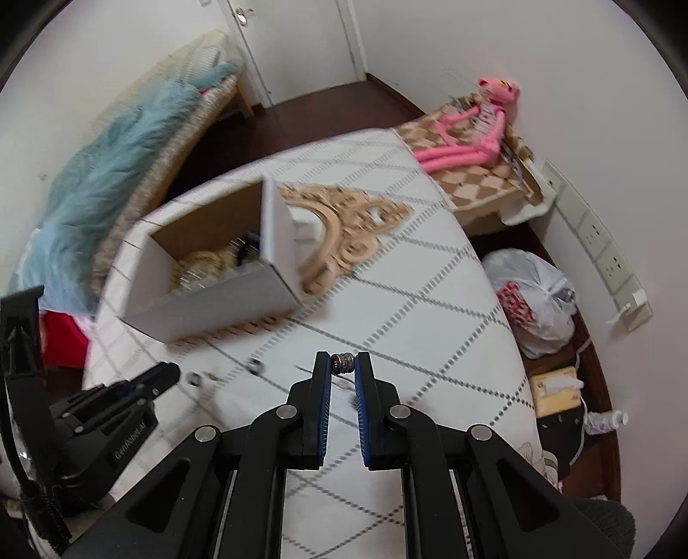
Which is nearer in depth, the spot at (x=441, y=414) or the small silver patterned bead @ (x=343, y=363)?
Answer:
The small silver patterned bead @ (x=343, y=363) sits closer.
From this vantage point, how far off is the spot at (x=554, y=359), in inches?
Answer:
It's 20 in away.
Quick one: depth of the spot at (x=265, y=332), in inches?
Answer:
It's roughly 9 in from the lens.
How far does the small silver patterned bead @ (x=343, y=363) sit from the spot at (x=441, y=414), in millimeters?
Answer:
About 94 mm.
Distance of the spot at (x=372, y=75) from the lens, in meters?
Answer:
It's 1.65 m away.
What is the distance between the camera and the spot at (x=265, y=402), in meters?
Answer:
Roughly 0.20 m.
